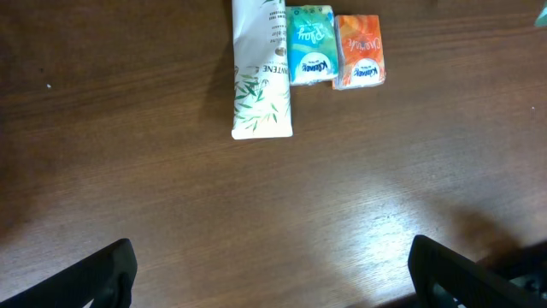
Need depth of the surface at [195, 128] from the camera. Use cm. Around 29.2 cm.
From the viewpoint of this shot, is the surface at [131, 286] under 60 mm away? No.
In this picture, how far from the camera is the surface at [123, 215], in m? Close to 0.285 m.
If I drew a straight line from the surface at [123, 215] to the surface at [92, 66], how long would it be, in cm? I get 15.0 cm.
